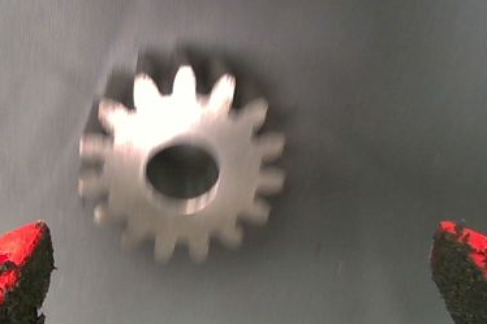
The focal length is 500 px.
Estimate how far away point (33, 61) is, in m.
0.117
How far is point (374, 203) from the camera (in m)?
0.137
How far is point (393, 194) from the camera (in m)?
0.136
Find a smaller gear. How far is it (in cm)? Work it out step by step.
Position in the image: (182, 120)
Edge pixels: (182, 67), (182, 242)
Size in pixels = 242 - 67 = 175 px
Physical size ~ 3.8 cm
Depth = focal length * physical size / size in pixels = 500 * 3.8 / 175 = 10.9 cm
